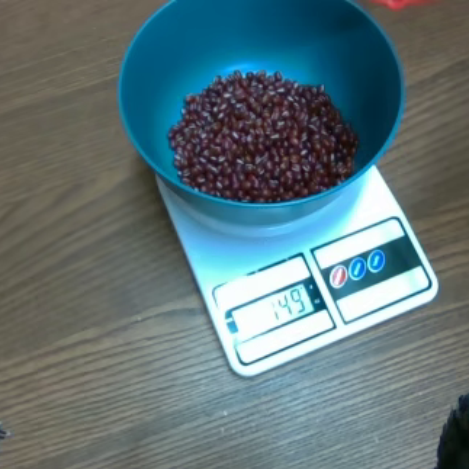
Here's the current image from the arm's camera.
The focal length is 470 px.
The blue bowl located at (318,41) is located 0.304 meters from the end effector's fingertips.
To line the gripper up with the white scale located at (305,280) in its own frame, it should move 0.054 meters right and 0.080 meters down.
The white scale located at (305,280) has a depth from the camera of 0.320 meters.
